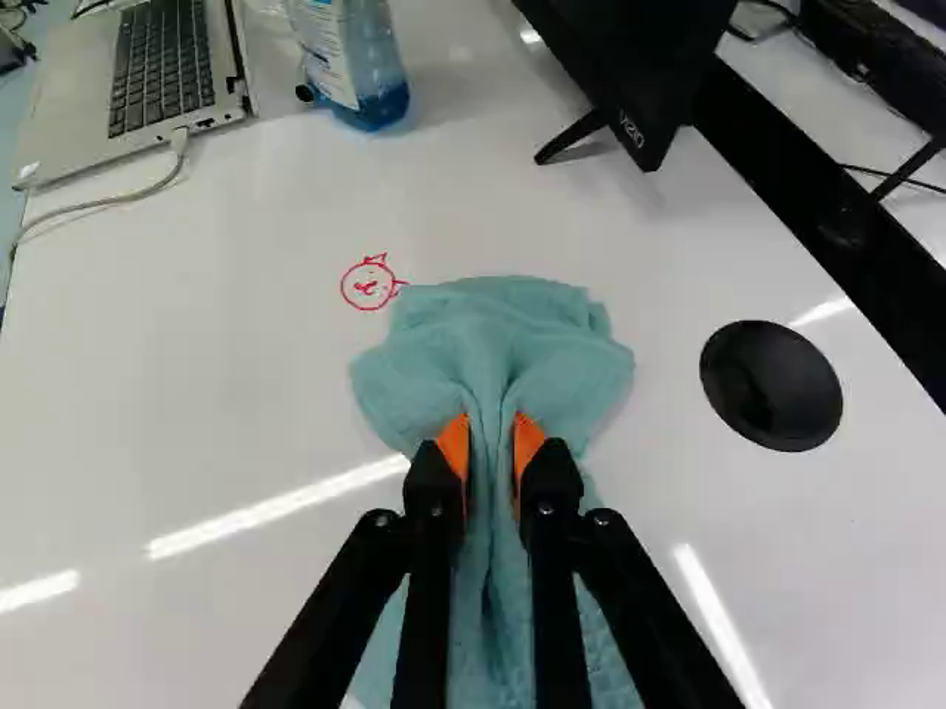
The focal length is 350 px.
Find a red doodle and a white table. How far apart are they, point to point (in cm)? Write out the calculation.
Red doodle: pixel (371, 282), depth ≈ 26.2 cm
White table: pixel (194, 340), depth ≈ 24.4 cm
Offset across the image ≈ 12.7 cm
Depth offset = 26.2 - 24.4 = 1.8 cm
Distance = sqrt(offset across the image^2 + depth offset^2) = sqrt(12.7^2 + 1.8^2) = 12.8 cm
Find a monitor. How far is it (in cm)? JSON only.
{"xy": [628, 50], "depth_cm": 22.0}
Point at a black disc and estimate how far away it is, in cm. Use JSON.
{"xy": [769, 384], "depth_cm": 22.6}
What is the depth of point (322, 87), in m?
0.30
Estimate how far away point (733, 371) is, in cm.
23.1
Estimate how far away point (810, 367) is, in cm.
23.1
